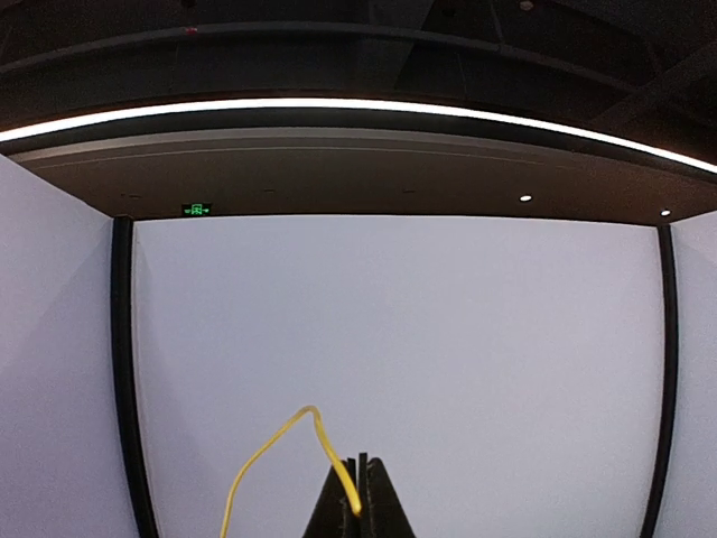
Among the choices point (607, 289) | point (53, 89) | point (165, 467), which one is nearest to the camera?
point (165, 467)

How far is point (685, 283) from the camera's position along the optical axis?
0.70 m

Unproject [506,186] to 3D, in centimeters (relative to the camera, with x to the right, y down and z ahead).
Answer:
(152.7, -81.1, 345.7)

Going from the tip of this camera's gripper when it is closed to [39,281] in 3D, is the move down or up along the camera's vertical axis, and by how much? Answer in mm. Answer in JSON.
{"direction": "up", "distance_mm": 40}

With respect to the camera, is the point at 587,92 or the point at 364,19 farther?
the point at 587,92

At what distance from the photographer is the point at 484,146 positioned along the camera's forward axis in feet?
9.77

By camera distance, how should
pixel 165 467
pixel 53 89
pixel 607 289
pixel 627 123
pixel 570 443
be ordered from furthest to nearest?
pixel 627 123 > pixel 53 89 > pixel 607 289 > pixel 570 443 > pixel 165 467

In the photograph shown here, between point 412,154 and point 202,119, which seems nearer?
point 202,119

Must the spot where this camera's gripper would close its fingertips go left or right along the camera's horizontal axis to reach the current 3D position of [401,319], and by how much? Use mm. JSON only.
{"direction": "right", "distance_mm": 88}

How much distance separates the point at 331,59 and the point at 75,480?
2.42 meters

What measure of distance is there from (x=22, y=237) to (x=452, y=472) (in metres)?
0.77

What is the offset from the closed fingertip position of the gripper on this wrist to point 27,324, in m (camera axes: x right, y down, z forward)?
(-0.376, 0.009, 0.241)

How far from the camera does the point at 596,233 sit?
73.8 centimetres

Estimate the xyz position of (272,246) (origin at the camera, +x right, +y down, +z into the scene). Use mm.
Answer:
(-129, -41, 640)

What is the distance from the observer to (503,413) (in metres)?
0.67

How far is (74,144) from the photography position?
6.366 ft

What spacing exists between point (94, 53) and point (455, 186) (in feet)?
10.12

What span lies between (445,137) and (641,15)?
6.939 feet

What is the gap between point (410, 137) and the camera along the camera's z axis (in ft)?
9.04

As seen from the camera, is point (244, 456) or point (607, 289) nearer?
point (244, 456)

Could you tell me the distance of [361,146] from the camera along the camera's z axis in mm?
2686

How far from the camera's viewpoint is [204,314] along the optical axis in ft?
2.01

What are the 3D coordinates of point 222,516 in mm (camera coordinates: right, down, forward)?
(-231, 447, 575)

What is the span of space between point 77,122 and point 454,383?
2424 millimetres

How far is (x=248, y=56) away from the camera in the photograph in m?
2.09

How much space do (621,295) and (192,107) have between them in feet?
7.53

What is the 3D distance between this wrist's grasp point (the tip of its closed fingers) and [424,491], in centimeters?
66.0
